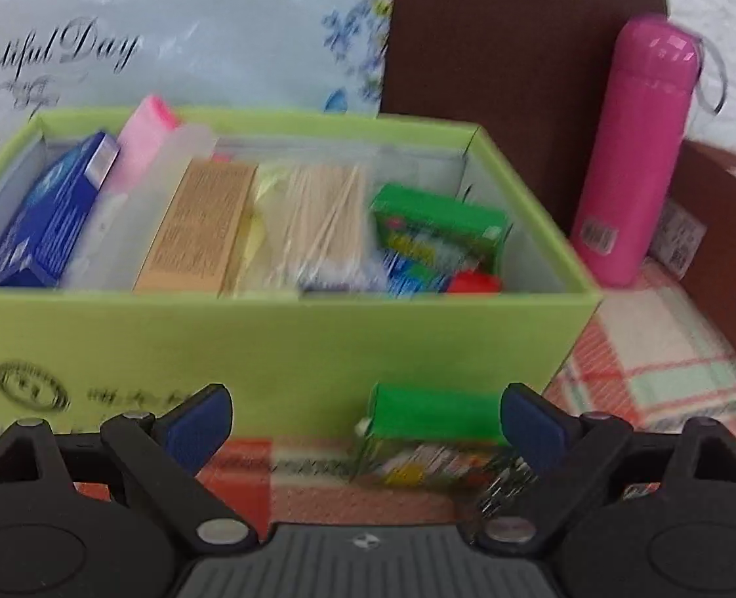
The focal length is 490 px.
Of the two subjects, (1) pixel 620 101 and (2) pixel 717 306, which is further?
(2) pixel 717 306

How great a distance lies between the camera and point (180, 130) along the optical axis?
236 millimetres

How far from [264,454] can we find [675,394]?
24.2 centimetres

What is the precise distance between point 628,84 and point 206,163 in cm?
26.1

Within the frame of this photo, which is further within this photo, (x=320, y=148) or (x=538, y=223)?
(x=320, y=148)

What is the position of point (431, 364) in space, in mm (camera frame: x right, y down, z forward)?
(23, 24, 179)

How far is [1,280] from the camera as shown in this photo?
0.521ft

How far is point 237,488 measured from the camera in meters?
0.186

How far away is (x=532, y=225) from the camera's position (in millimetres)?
219

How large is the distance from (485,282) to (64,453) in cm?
17.3

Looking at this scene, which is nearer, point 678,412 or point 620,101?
point 678,412

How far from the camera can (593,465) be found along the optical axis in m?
0.075

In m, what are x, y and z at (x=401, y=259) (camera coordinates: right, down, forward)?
(0.015, -0.018, 0.224)

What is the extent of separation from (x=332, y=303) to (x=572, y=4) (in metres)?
0.269

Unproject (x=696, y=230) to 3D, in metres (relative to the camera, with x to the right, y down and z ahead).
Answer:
(0.263, -0.051, 0.322)

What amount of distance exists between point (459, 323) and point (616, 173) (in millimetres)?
209

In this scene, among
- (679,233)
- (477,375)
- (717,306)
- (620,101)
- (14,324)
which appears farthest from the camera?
(679,233)

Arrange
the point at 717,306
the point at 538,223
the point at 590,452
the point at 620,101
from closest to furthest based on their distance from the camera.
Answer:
the point at 590,452 < the point at 538,223 < the point at 620,101 < the point at 717,306

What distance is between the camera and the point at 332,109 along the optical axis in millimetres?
289

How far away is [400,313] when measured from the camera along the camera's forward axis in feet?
0.520

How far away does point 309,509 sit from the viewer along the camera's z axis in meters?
0.185

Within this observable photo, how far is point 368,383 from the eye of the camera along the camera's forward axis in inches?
7.20

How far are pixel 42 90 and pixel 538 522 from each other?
1.128 feet
